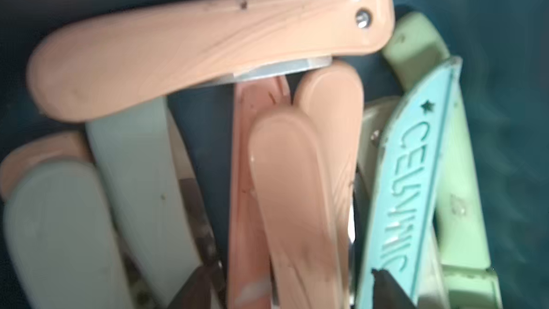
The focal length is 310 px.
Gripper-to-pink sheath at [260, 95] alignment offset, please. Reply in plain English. Lining the jaws up with the pink sheath at [260, 95] requires a translation of 0.3 in to the left and 2.0 in up.
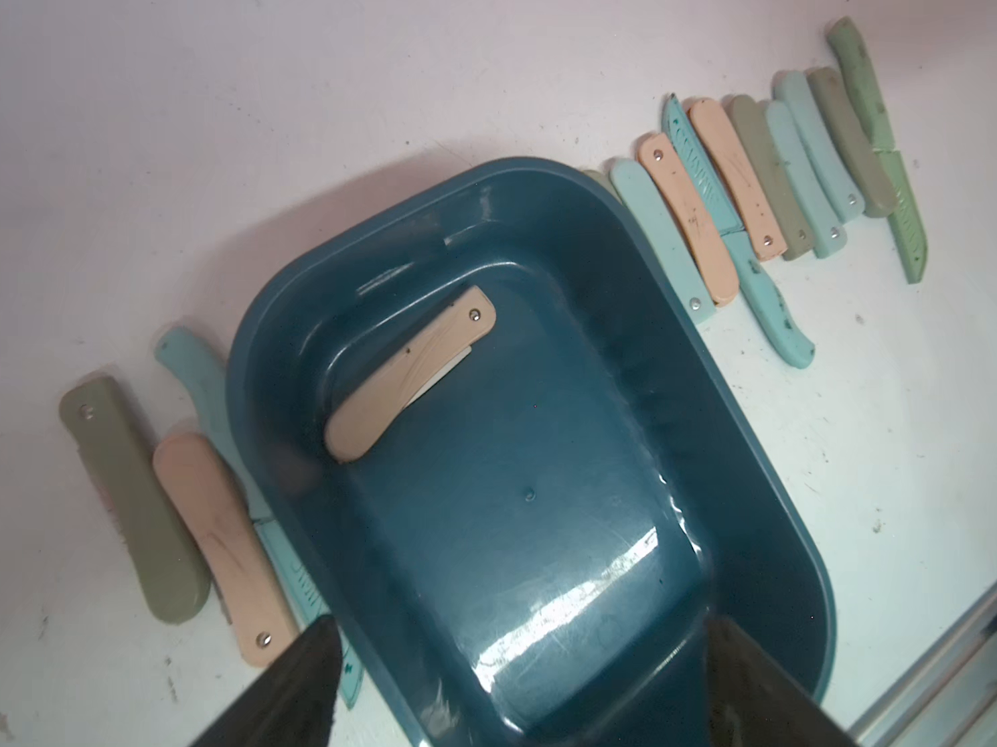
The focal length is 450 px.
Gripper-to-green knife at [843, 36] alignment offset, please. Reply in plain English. Lining the jaws up with the green knife at [843, 36] requires a translation of 8.6 in to the right and 5.9 in up.
